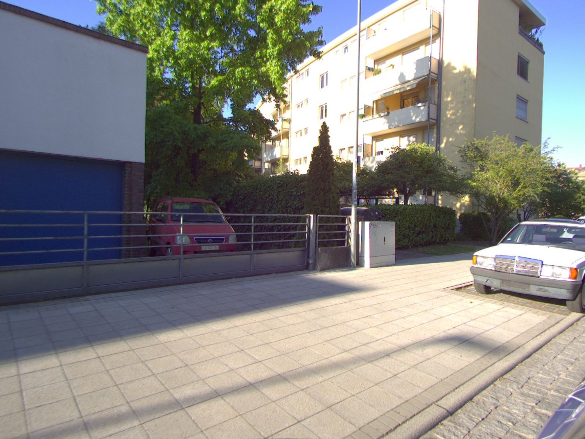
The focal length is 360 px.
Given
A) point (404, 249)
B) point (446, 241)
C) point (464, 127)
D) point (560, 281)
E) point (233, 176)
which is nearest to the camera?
point (560, 281)

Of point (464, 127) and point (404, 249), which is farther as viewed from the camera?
point (464, 127)

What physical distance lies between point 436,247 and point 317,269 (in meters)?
6.98

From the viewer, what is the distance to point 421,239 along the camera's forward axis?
539 inches

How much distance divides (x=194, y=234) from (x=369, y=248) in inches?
163

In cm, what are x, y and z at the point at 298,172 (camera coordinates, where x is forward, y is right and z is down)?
(1090, 17, -135)

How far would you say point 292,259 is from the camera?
814 centimetres

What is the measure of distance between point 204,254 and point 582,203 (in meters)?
29.2

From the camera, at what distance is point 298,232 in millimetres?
9297

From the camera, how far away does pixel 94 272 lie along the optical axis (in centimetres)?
554

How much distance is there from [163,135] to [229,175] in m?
2.74

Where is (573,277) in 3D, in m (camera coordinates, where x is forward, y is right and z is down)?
(5.55, 4.25, 0.84)

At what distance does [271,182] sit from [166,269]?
5.69m

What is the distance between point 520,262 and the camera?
6030 mm

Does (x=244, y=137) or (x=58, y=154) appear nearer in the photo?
(x=58, y=154)

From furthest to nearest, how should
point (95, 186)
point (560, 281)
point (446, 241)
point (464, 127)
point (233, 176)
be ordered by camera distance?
1. point (464, 127)
2. point (446, 241)
3. point (233, 176)
4. point (95, 186)
5. point (560, 281)

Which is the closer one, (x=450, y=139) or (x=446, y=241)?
(x=446, y=241)

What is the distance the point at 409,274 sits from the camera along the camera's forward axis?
786 cm

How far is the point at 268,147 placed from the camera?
43.0 meters

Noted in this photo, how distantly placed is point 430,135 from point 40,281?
23777 millimetres

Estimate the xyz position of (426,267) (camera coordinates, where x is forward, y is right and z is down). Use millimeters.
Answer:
(8886, 3254, 1137)

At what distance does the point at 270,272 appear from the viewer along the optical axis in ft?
25.3

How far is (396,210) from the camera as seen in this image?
13170 millimetres
